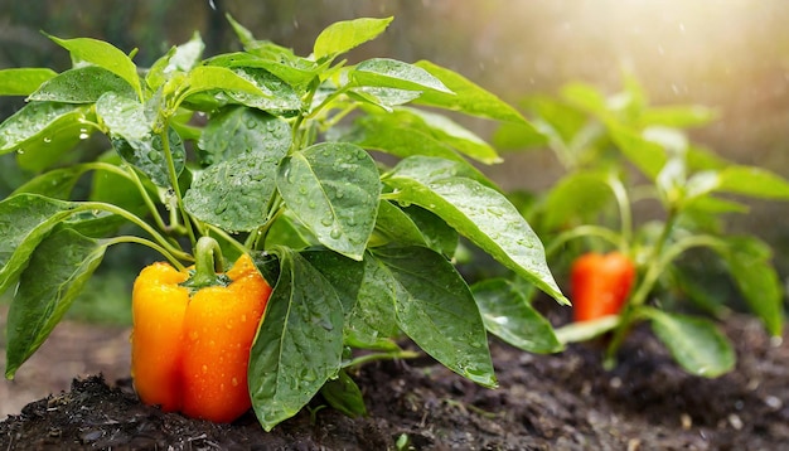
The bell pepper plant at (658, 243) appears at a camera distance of 118.4 cm.
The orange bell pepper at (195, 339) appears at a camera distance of 74.1 cm.
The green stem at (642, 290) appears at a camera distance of 118.8 cm.
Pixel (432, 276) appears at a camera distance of 76.1 cm.
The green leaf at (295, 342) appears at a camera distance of 72.1 cm.
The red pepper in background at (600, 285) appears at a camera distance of 121.2 cm.
